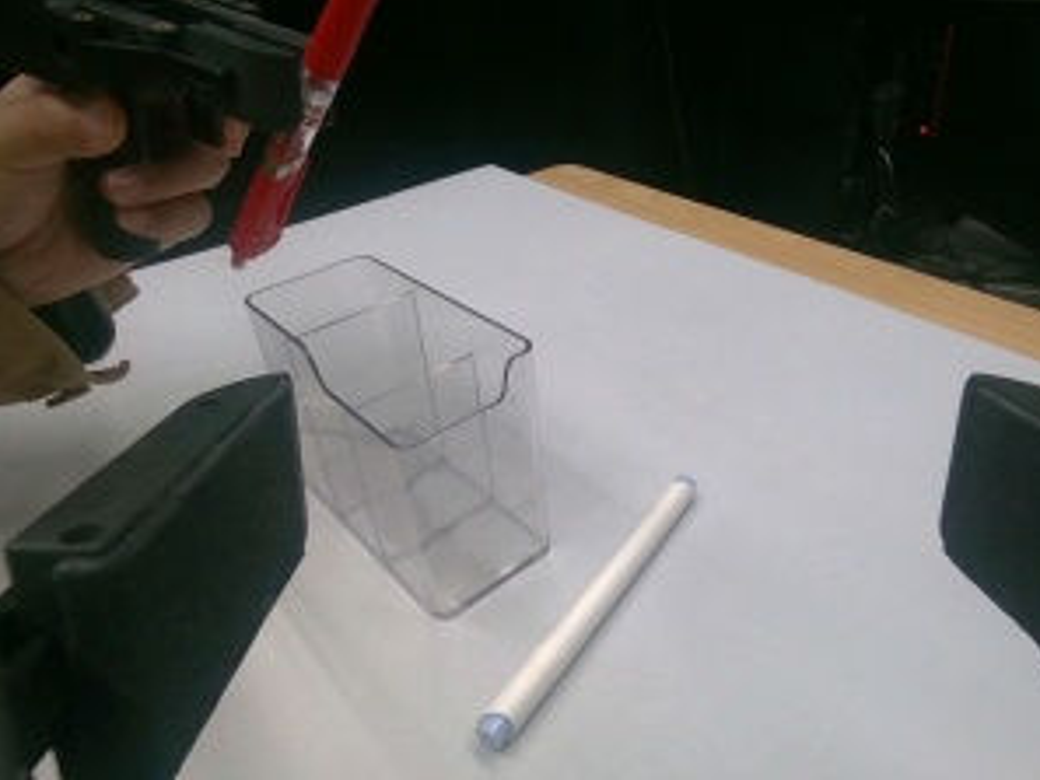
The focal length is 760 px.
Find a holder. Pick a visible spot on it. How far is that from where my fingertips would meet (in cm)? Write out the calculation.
Where the fingertips would meet: at (602, 404), depth ≈ 11.2 cm
Holder: at (404, 421), depth ≈ 30.5 cm
Forward = object depth − fingertip depth = 30.5 − 11.2 = 19.3 cm
Right of the fingertips ≈ -6.4 cm
Down from the fingertips ≈ 1.8 cm
Straight-line distance = √(forward² + right² + down²) = √(19.3² + (-6.4)² + 1.8²) = 20.4 cm
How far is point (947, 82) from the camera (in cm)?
196.8
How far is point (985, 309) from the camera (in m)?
0.513
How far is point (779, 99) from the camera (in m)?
1.672
